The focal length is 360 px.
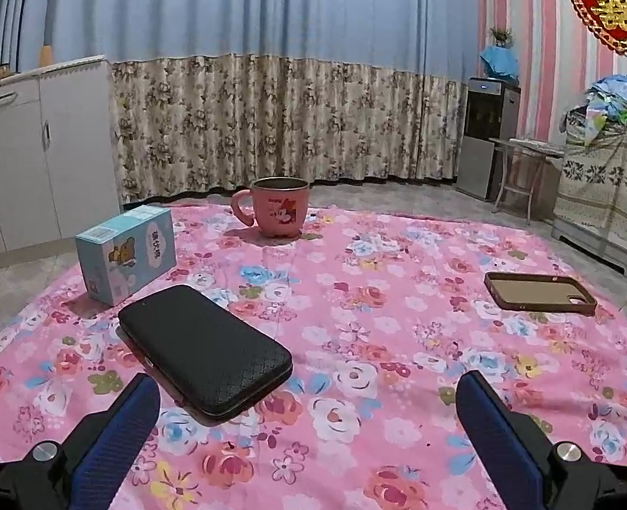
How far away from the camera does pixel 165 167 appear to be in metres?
2.172

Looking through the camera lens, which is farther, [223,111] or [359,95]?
[359,95]

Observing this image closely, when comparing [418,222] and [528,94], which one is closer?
[418,222]

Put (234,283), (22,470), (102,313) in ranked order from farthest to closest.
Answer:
1. (234,283)
2. (102,313)
3. (22,470)

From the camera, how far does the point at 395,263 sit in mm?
437

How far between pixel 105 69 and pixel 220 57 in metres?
0.922

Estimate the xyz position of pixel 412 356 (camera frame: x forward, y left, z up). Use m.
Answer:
(0.278, -0.080, -0.081)

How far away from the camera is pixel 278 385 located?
24.3cm

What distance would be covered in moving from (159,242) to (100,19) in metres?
2.077

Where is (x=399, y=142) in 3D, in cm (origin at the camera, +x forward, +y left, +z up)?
(284.8, -70.7, 93.4)

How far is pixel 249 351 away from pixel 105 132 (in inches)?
63.18

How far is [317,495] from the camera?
16.4 cm

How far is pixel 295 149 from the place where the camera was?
2539mm

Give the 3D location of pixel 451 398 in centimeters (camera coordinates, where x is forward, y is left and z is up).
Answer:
(22.7, -9.8, -9.9)

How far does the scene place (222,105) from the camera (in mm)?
2176

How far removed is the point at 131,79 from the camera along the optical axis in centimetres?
182.2

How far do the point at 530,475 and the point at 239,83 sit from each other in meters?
2.436

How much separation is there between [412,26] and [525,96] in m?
1.105

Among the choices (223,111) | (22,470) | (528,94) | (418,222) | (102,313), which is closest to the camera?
(22,470)

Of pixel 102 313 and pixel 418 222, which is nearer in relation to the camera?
pixel 102 313

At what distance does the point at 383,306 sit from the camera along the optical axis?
35.0cm

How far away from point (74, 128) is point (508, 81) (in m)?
3.056

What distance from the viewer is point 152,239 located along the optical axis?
36.4 centimetres
